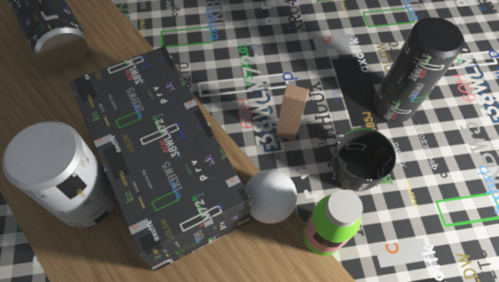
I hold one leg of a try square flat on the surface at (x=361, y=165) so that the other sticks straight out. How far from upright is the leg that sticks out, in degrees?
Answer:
about 0 deg
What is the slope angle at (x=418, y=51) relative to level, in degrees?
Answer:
about 89 deg
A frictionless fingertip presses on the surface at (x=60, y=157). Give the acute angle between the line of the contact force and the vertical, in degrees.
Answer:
about 0 deg
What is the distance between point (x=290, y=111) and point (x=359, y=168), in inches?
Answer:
about 4.5 inches
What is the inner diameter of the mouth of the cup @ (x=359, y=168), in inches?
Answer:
about 2.4 inches
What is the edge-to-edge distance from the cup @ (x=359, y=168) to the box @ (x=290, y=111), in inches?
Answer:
about 1.9 inches
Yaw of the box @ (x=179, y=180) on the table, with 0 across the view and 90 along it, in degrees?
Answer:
about 62 deg
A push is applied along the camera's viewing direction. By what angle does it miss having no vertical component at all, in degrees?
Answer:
about 62 deg
